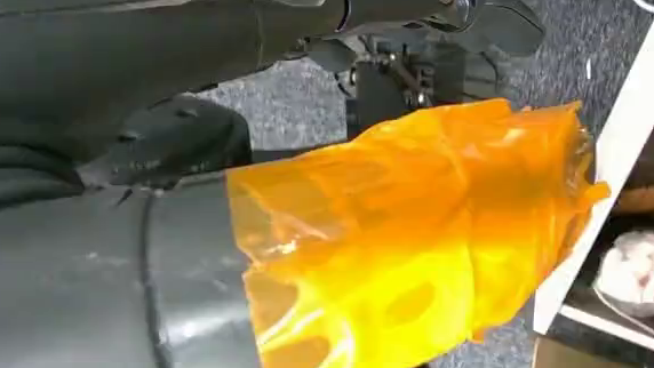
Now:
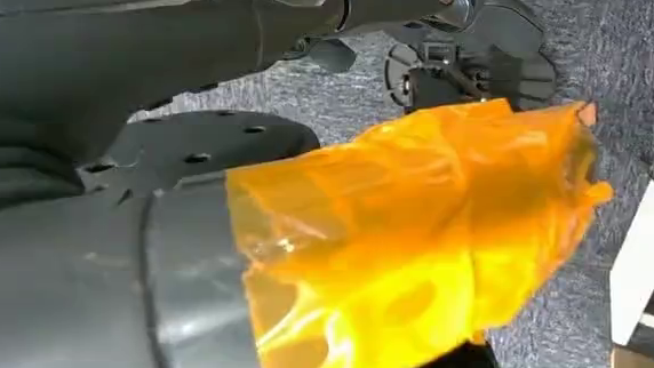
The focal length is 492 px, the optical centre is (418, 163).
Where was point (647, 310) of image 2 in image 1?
[566, 302]
